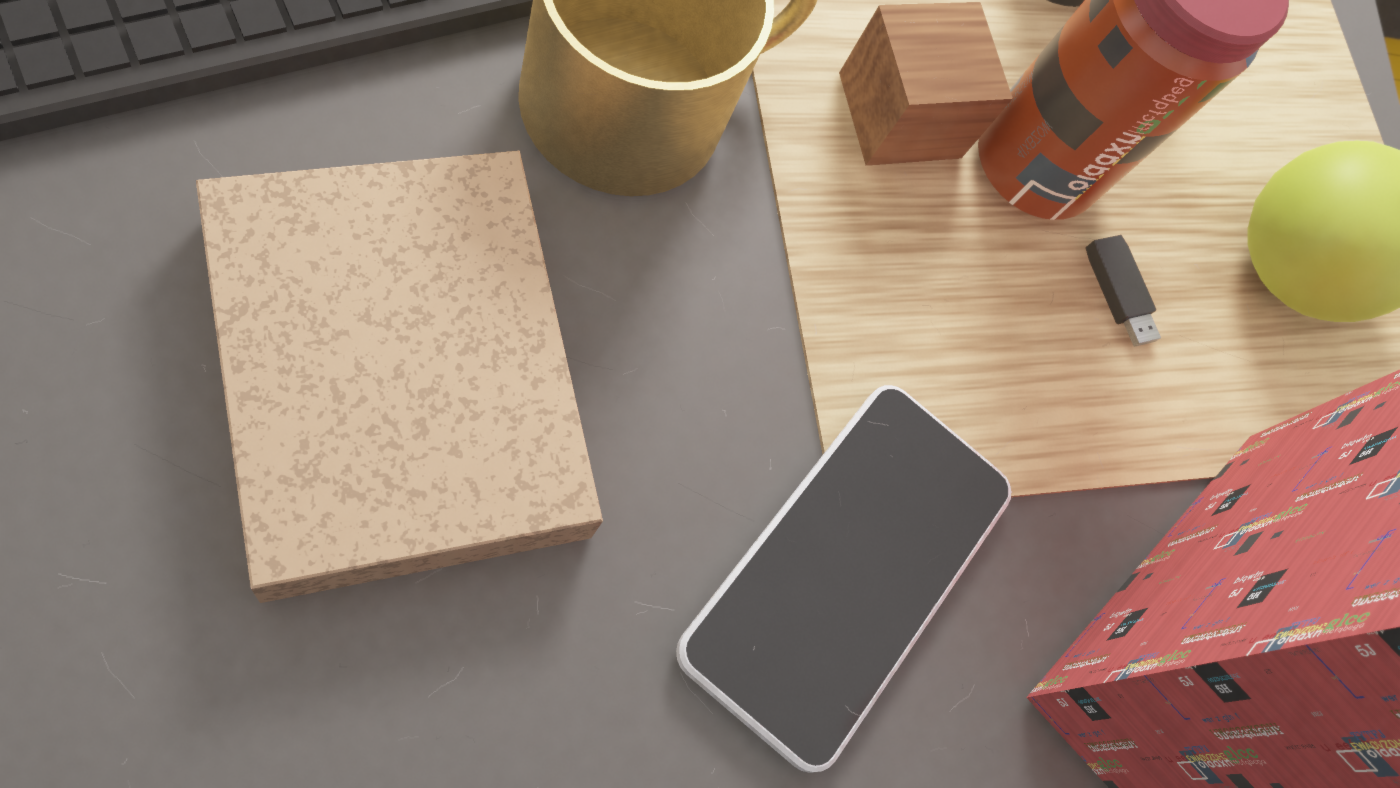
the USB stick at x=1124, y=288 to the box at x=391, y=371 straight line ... 313 millimeters
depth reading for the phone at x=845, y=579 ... 431 millimeters
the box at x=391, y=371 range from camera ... 399 millimeters
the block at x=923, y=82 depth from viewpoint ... 468 millimeters
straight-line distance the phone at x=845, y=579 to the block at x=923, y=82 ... 201 millimeters
